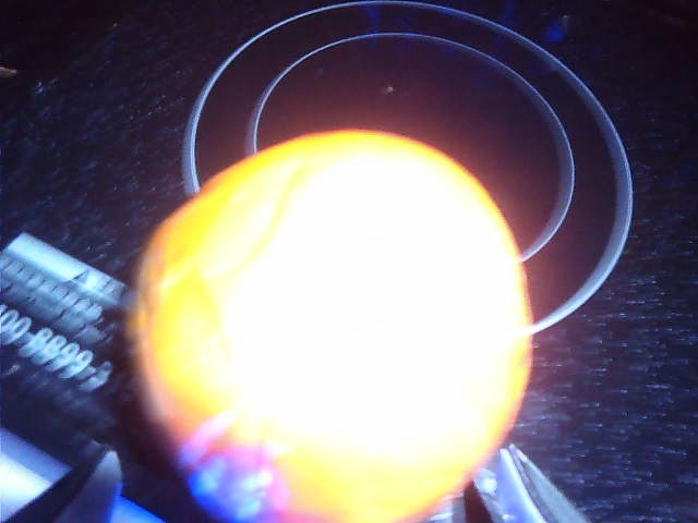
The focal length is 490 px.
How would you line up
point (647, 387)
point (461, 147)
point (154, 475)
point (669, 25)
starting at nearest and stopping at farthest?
point (154, 475) < point (647, 387) < point (461, 147) < point (669, 25)

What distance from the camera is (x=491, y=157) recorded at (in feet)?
0.59

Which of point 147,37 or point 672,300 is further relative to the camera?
point 147,37

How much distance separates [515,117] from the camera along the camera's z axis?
0.628 feet

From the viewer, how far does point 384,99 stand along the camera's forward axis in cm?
18.9

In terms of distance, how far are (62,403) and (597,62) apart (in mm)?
229

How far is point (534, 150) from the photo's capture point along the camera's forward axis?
7.26 inches

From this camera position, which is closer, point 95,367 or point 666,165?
point 95,367

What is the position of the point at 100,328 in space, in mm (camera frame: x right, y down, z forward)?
(-70, 19, 137)

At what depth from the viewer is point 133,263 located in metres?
0.15

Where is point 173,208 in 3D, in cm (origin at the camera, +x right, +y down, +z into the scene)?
(-5.8, -1.6, 15.8)

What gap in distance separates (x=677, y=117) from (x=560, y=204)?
74mm

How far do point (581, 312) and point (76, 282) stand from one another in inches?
5.96

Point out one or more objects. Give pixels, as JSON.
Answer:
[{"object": "orange", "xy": [337, 326]}]

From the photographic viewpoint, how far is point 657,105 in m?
0.20

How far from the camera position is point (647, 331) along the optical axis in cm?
15.4

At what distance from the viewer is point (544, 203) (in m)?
0.17

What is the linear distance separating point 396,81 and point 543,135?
0.197 feet
